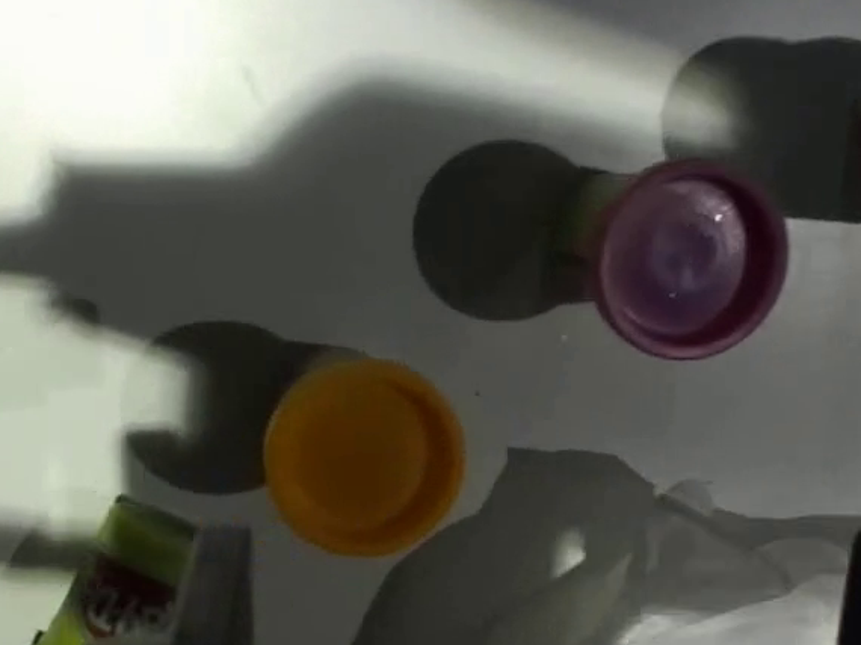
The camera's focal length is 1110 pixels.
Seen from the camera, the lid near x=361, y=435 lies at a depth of 0.28 metres.
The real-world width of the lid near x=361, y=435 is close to 0.05 metres.
